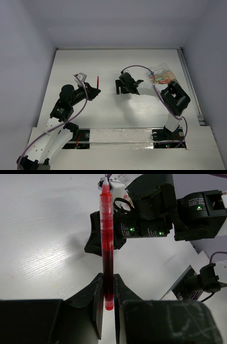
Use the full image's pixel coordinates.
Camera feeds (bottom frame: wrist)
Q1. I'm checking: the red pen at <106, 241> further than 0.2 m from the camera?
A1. no

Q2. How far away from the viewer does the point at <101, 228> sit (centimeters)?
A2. 10.6 cm

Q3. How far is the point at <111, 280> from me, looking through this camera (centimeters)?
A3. 12.6 cm

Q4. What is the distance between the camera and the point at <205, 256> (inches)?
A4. 28.7 in

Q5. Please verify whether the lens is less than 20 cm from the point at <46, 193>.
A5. no

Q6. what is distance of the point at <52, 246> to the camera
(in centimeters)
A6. 34.7 cm

